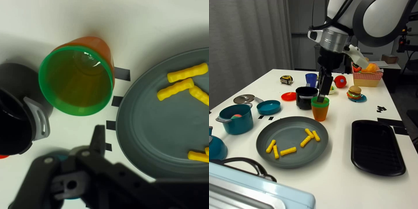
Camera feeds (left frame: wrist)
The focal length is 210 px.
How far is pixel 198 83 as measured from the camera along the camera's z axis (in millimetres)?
293

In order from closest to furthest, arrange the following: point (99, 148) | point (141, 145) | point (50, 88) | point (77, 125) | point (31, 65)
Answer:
point (99, 148), point (50, 88), point (31, 65), point (141, 145), point (77, 125)

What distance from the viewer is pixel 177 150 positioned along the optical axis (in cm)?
35.8

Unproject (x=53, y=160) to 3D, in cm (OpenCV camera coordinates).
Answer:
(-2.6, 2.8, 10.9)

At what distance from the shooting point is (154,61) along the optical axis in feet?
0.95

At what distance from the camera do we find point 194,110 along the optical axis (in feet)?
1.04

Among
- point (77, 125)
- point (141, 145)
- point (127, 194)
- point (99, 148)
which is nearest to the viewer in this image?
point (127, 194)

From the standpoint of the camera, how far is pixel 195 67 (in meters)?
0.27

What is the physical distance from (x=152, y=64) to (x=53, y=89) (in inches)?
5.47

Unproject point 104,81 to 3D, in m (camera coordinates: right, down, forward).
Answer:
(0.000, -0.029, 0.272)

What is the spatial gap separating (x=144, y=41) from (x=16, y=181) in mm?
423

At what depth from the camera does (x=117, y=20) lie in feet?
0.89

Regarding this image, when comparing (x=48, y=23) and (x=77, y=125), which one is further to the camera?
(x=77, y=125)

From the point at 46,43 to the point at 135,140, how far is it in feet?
0.65

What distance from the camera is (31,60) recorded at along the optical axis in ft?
1.06

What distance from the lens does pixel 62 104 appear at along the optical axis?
0.25 meters

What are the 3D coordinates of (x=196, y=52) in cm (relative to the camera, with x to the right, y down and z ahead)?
(11.3, -6.4, 25.3)

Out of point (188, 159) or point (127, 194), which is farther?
point (188, 159)

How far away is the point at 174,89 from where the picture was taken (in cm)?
29.2

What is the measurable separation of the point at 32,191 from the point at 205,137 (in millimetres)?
316

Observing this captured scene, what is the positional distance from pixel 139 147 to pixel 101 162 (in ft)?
0.83

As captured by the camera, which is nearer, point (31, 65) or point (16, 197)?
point (16, 197)

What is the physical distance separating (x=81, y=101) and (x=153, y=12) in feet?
0.46
